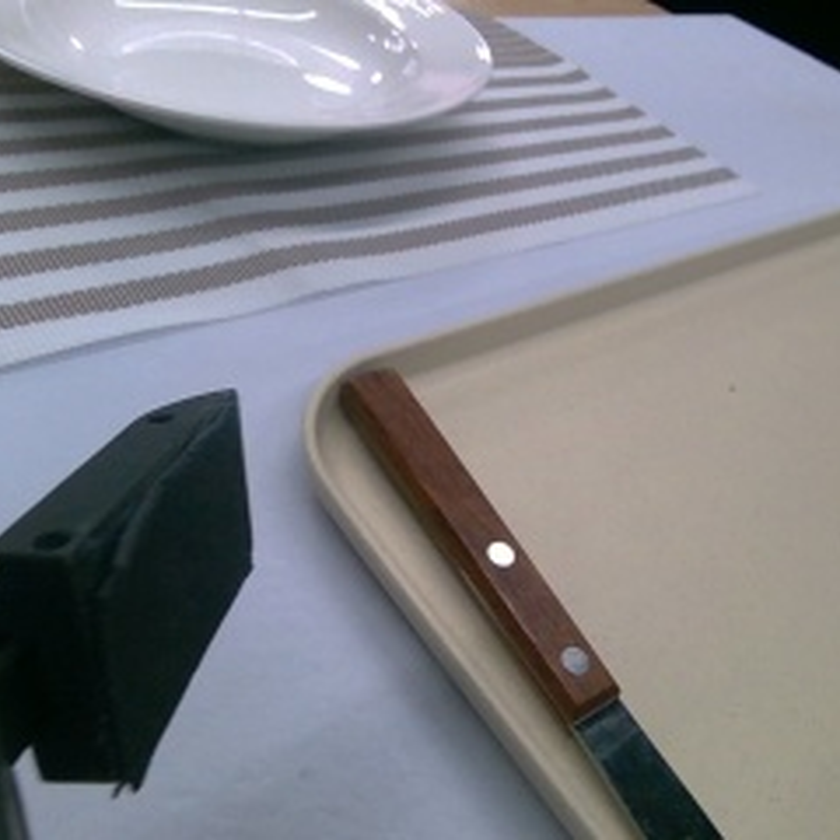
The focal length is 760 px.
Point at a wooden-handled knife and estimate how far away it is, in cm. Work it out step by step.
Location: (456, 516)
Endpoints: (501, 631), (552, 595)
Size in the image = sqrt((552 - 501)^2 + (631 - 595)^2) = 62 px
Actual size: about 1.3 cm
Depth = focal length * actual size / size in the image = 760 * 1.3 / 62 = 15.9 cm
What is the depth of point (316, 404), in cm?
18.3
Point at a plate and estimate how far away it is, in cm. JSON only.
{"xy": [260, 71], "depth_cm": 33.0}
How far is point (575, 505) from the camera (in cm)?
19.9
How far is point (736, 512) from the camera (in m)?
0.212
